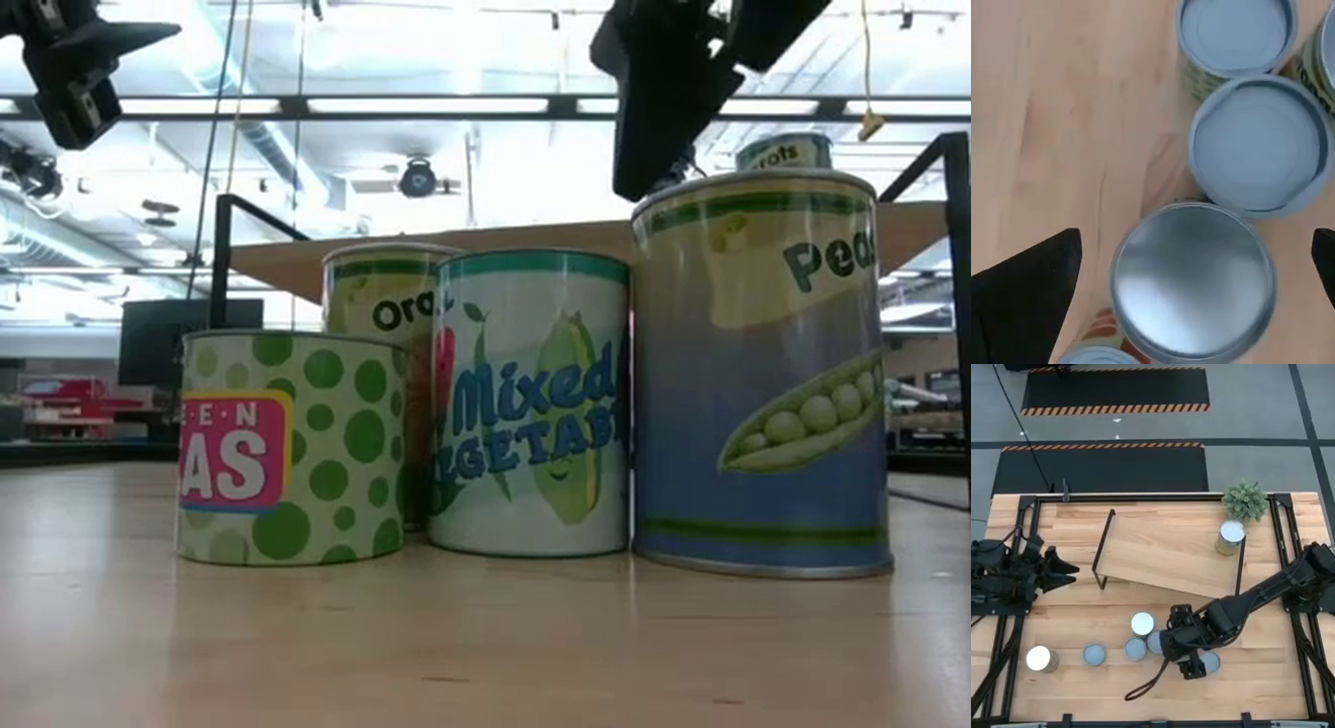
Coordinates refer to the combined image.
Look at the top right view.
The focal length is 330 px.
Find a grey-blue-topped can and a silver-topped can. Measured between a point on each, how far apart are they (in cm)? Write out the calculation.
Grey-blue-topped can: at (1259, 144), depth ~ 15.0 cm
Silver-topped can: at (1192, 277), depth ~ 13.1 cm
Offset across the image ~ 6.4 cm
Depth offset = 15.0 - 13.1 = 1.9 cm
Total distance = sqrt(offset across the image**2 + depth offset**2) = sqrt(6.4**2 + 1.9**2) = 6.7 cm
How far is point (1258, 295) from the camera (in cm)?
13.1
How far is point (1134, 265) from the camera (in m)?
0.132
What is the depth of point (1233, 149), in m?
0.150
